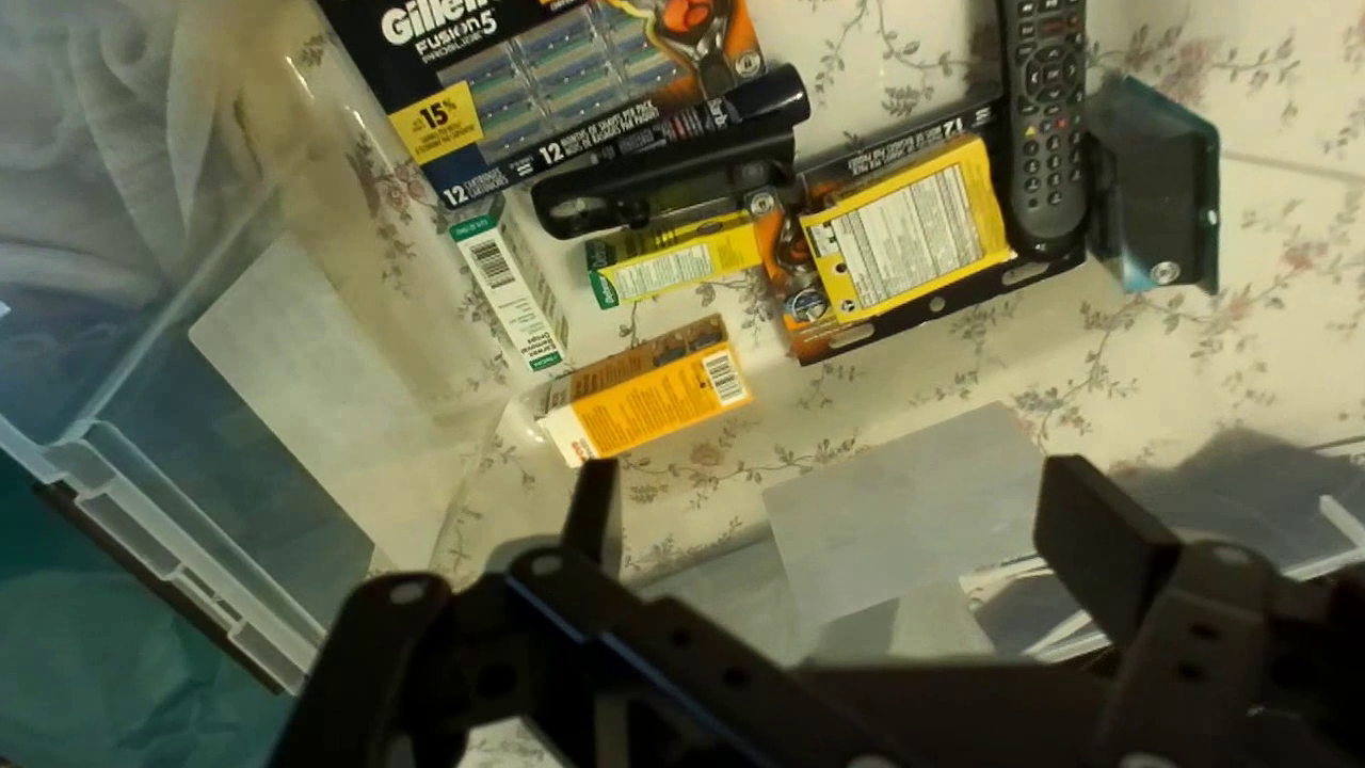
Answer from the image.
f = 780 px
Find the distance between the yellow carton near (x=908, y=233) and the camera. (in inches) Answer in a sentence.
The camera is separated from the yellow carton near (x=908, y=233) by 18.5 inches.
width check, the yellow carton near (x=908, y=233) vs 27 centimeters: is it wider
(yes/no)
No
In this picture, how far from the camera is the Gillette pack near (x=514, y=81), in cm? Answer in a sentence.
The Gillette pack near (x=514, y=81) is at a depth of 42.3 centimeters.
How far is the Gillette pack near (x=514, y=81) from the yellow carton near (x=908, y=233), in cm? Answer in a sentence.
distance from the Gillette pack near (x=514, y=81) to the yellow carton near (x=908, y=233) is roughly 24.1 centimeters
